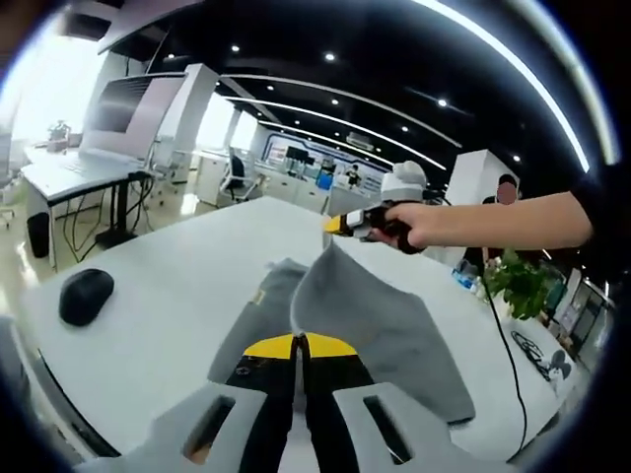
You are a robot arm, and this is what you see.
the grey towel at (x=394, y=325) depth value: 35.3 cm.
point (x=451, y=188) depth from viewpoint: 340.9 cm.
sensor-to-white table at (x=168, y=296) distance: 23.3 cm.
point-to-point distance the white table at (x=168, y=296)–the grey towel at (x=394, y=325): 38.8 cm.
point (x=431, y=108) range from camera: 255.9 cm.
